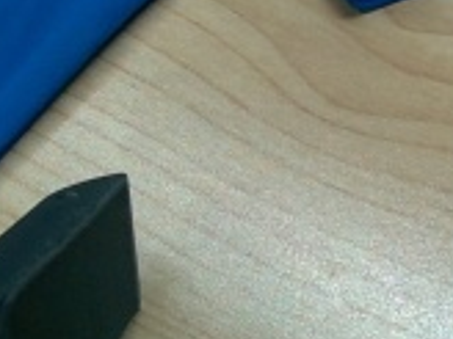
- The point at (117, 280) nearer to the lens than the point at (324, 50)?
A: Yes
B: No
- A
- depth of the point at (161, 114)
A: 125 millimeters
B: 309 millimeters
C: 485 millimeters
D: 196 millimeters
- A
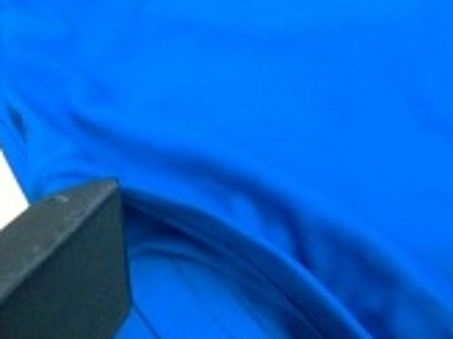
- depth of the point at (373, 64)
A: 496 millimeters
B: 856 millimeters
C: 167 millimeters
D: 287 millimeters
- C
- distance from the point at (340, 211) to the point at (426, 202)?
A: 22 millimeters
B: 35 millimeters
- A
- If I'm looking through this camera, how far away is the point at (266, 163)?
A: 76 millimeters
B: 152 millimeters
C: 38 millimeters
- B
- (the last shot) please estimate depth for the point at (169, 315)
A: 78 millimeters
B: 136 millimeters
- B
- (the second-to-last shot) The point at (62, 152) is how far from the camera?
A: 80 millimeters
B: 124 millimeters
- B
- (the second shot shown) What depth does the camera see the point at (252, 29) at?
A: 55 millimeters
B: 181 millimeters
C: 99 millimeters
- B
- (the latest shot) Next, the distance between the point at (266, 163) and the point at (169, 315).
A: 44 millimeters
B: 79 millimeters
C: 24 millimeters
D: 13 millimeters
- A
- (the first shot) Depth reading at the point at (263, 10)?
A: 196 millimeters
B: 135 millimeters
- B
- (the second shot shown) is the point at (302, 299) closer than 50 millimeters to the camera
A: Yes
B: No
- B
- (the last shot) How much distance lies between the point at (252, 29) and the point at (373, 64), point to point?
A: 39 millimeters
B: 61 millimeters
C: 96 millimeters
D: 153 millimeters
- A
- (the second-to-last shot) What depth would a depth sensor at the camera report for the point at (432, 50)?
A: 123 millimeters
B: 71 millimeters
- A
